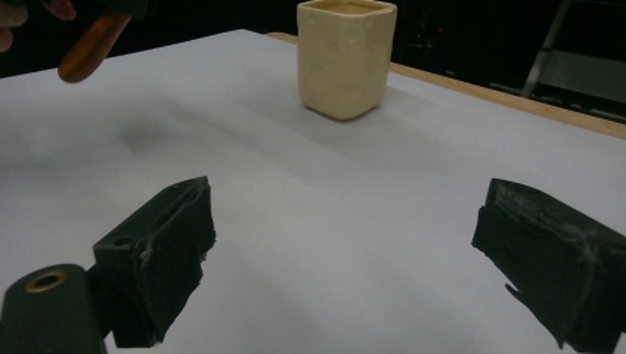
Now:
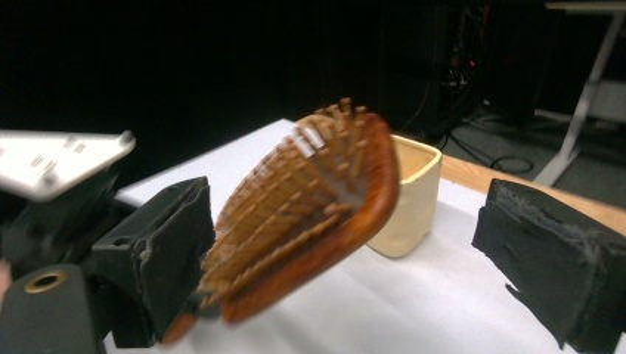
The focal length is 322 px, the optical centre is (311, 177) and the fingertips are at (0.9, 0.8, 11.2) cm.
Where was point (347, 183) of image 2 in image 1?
out of view
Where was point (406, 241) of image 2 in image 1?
[356, 97]
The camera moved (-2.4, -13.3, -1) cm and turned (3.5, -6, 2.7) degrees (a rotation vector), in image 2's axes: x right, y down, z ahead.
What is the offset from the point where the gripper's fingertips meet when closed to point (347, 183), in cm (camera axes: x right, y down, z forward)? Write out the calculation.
Same point in image 1: out of view, so can't triangulate
Depth by eye ≈ 14.1 cm
Right of the camera = (x - centre x) * depth / focal length = (347 - 311) * 14.1 / 322 = 1.6 cm
Down from the camera = (y - centre y) * depth / focal length = (183 - 177) * 14.1 / 322 = 0.3 cm
Offset = (right, down, depth) - fingertips = (1.6, 0.3, 14.1) - (0.9, 0.8, 11.2) = (0.7, -0.5, 2.9) cm
Between the fingers? no
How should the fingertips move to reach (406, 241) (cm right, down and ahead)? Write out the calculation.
Same point in image 1: (356, 97)
Lens distortion: small
Without the rotation = (356, 97) rotated by (-3.5, 6, -2.7) degrees = (387, 113)
Shift in y = 113 - 241 = -128 px
Pixels from centre = 113 - 177 = -64 px
Depth = (focal length * move down - pixels from centre * move ahead) / shift = (322 * (-13.3) - (-64) * (-1)) / (-128) = (-4282.6 - 64) / (-128) = -4346.6 / (-128) = 34.0 cm
Right of the camera = (x - centre x) * depth / focal length = (406 - 311) * 34.0 / 322 = 10.0 cm
Down from the camera = (y - centre y) * depth / focal length = (241 - 177) * 34.0 / 322 = 6.8 cm
Offset = (right, down, depth) - fingertips = (10.0, 6.8, 34.0) - (0.9, 0.8, 11.2) = (9.1, 6.0, 22.8) cm
Between the fingers? no
